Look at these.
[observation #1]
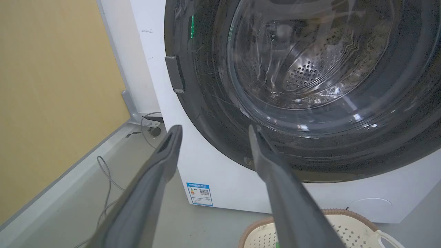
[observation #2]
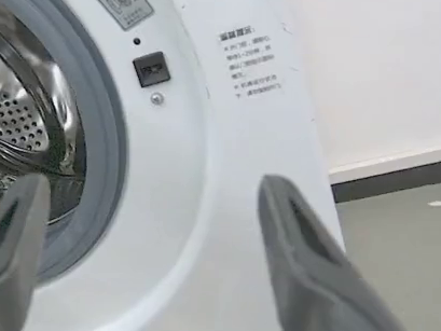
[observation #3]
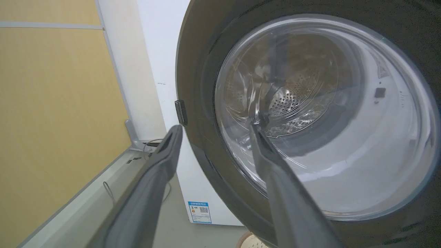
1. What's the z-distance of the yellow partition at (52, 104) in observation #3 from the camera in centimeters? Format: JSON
{"value_cm": 62.4}
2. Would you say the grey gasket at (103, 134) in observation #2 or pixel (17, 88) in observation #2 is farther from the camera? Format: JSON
{"value": "pixel (17, 88) in observation #2"}
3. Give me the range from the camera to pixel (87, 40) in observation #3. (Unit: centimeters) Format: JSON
{"value_cm": 75.4}
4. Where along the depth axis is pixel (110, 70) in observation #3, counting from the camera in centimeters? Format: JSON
{"value_cm": 91.3}
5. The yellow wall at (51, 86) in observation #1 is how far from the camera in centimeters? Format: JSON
{"value_cm": 59.7}
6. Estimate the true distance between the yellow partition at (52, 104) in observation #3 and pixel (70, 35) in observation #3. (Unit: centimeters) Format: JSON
{"value_cm": 29.2}
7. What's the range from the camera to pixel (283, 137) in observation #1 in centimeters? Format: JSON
{"value_cm": 35.5}
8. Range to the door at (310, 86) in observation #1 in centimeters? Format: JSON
{"value_cm": 33.0}
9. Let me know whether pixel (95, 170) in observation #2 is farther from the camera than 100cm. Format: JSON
{"value": false}
